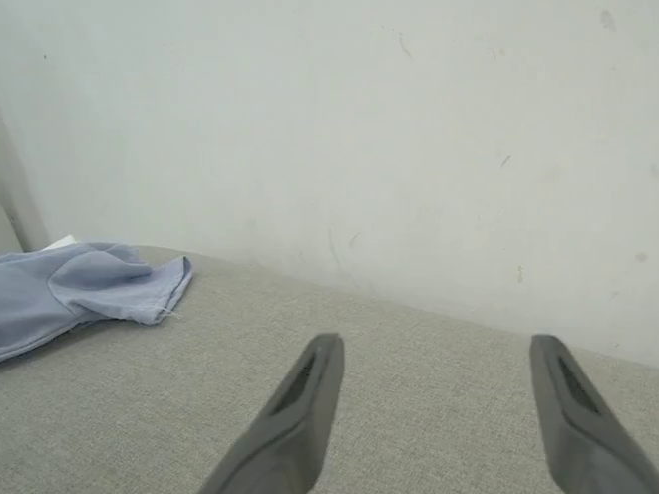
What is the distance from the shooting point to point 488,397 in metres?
0.322

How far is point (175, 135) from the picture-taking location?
78.7 centimetres

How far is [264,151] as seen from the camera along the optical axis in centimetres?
69.6

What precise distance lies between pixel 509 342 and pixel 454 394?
0.342 feet

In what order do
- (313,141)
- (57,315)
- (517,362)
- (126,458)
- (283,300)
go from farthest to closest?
(313,141), (283,300), (57,315), (517,362), (126,458)

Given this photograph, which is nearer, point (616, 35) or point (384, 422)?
point (384, 422)

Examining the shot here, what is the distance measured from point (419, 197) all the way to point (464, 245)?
77mm

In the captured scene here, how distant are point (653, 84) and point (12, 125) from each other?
108.2 cm

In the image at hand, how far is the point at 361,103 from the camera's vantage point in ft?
1.893

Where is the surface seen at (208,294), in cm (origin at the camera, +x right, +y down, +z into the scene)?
(-11.6, 4.8, 51.8)

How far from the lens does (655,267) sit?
0.436m

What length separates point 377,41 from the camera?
0.536 metres

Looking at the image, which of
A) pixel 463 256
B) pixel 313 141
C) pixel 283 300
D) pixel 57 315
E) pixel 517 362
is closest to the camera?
pixel 517 362

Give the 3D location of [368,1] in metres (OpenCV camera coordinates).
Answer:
(0.041, -0.253, 0.526)

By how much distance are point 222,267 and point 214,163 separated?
0.717 ft

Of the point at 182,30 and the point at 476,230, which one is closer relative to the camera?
the point at 476,230

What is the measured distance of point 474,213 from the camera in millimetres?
540

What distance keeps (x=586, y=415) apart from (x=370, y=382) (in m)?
0.283

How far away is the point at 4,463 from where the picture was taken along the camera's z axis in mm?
317

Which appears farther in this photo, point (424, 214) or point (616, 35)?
point (424, 214)

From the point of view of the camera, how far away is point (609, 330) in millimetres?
489

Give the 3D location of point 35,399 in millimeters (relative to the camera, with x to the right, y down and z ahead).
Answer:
(-198, 105, 371)

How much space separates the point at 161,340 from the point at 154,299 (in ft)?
0.215
